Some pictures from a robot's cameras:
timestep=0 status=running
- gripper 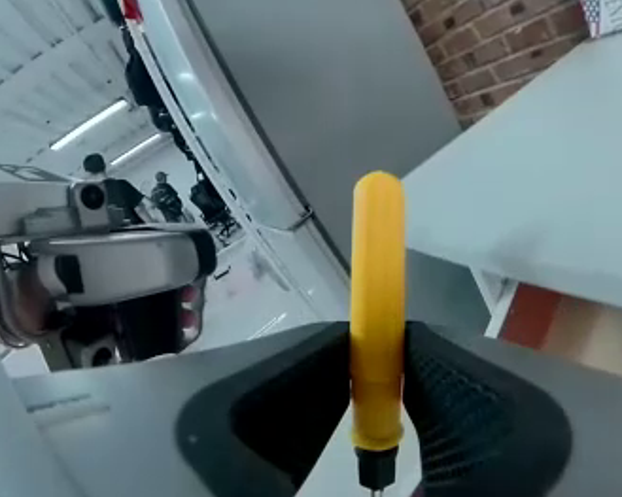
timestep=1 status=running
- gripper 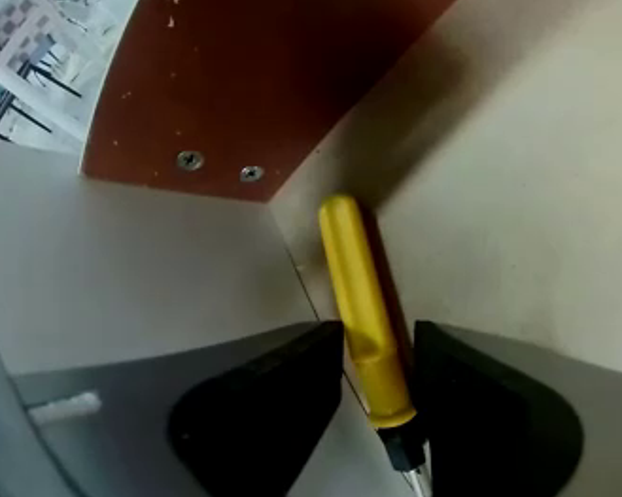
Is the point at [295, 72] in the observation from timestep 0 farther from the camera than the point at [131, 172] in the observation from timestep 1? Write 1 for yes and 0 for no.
1
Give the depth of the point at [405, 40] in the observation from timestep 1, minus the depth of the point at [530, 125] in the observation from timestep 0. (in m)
-0.075 m
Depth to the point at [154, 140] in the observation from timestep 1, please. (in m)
0.114 m
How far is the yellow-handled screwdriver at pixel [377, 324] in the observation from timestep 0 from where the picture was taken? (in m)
0.106 m
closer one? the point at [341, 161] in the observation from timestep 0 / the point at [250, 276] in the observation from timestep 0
the point at [341, 161] in the observation from timestep 0
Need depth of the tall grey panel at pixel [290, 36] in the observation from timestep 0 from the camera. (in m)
0.473 m
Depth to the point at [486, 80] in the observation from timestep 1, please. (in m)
0.088 m
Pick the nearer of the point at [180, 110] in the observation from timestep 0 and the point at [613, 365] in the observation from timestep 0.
the point at [613, 365] in the observation from timestep 0
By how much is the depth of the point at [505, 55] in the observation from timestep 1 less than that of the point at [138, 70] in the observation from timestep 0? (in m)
0.793 m
